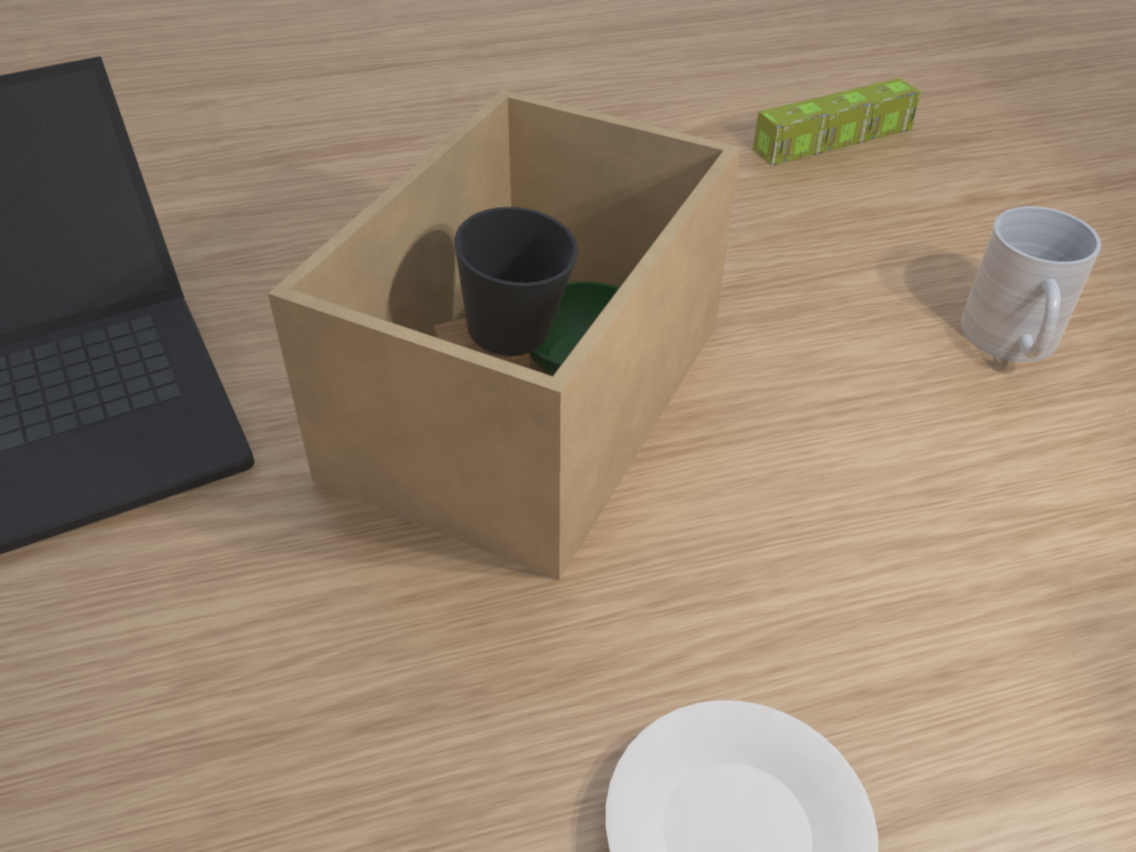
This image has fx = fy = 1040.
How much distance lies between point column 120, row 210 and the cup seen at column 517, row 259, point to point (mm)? About 346 mm
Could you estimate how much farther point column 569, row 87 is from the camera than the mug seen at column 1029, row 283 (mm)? About 390 mm
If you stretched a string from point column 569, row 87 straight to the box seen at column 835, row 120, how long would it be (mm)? About 310 mm
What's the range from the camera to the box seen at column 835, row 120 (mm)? About 1077 mm
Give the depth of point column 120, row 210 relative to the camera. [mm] About 861 mm
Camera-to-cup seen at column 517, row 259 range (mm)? About 778 mm
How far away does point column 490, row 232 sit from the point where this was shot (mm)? About 759 mm
